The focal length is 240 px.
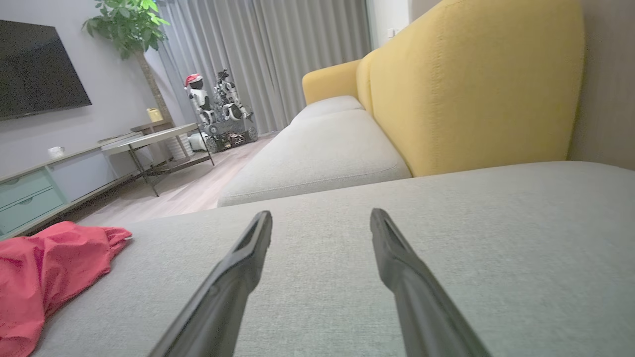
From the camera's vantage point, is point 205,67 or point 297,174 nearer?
point 297,174

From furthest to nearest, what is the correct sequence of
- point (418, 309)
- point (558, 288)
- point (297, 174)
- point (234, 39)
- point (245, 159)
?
1. point (234, 39)
2. point (245, 159)
3. point (297, 174)
4. point (558, 288)
5. point (418, 309)

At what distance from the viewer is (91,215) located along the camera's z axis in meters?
2.001

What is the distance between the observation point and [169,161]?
10.331 feet

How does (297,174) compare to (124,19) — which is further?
(124,19)

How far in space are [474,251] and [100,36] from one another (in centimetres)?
400.0

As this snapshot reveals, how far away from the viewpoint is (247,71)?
11.511 ft

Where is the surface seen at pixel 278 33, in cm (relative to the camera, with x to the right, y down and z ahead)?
(-53.5, -223.4, 328.0)

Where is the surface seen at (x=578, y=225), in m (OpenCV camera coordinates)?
(0.273, 0.029, 0.246)

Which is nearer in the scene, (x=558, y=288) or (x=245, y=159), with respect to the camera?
(x=558, y=288)

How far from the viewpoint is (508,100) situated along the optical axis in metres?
0.460

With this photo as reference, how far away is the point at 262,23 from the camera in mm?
3243

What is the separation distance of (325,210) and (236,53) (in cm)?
385.9

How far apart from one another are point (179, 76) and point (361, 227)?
171.37 inches

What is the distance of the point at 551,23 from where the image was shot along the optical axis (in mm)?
404

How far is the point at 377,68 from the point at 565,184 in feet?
3.193

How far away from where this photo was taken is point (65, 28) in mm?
2247

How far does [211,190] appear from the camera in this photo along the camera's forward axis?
1.876 metres

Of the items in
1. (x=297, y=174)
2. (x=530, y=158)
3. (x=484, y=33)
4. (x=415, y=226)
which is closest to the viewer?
(x=415, y=226)

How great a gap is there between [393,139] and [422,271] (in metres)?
0.872

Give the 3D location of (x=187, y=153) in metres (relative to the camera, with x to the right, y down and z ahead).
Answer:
(-1.756, -0.610, 3.284)

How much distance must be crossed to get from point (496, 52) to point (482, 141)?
16.3 centimetres

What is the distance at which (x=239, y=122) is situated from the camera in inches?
132.47
